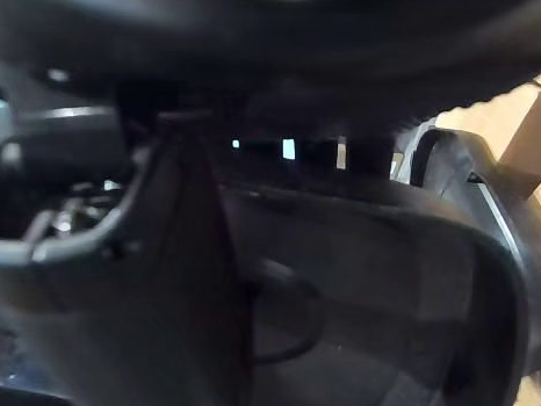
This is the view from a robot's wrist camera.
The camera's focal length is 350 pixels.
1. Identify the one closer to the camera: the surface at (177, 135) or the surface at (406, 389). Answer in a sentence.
The surface at (177, 135) is in front.
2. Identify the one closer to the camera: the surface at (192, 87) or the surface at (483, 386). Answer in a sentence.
The surface at (192, 87) is in front.
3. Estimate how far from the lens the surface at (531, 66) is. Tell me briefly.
Estimated at 5.5cm.
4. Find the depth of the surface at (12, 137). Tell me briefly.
Estimated at 4.7cm.
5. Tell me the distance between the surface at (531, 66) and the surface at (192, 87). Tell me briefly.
approx 5.0cm
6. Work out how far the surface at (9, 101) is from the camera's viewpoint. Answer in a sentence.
The surface at (9, 101) sits about 4.7cm away.
